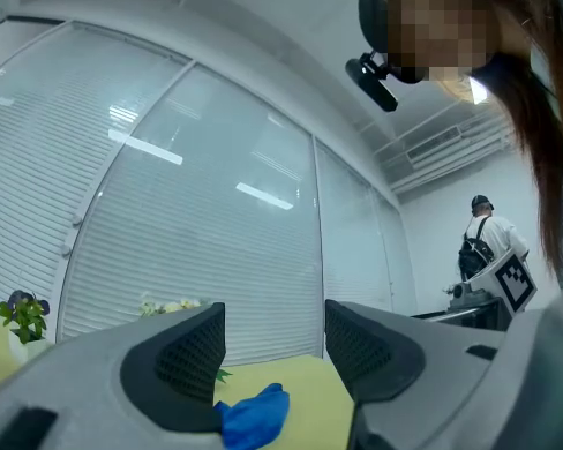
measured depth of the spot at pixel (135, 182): 490 mm
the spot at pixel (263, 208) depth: 840 mm
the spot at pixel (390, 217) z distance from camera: 2195 mm
